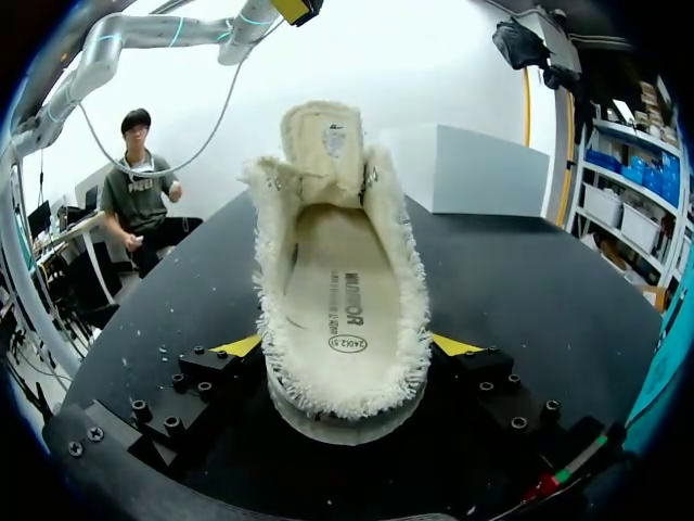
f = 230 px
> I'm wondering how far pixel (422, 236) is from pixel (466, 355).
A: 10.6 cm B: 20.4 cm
B
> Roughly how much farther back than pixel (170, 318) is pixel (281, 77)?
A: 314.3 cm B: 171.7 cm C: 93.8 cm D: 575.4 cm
C
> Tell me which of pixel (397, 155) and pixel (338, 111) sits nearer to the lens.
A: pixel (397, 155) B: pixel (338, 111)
B
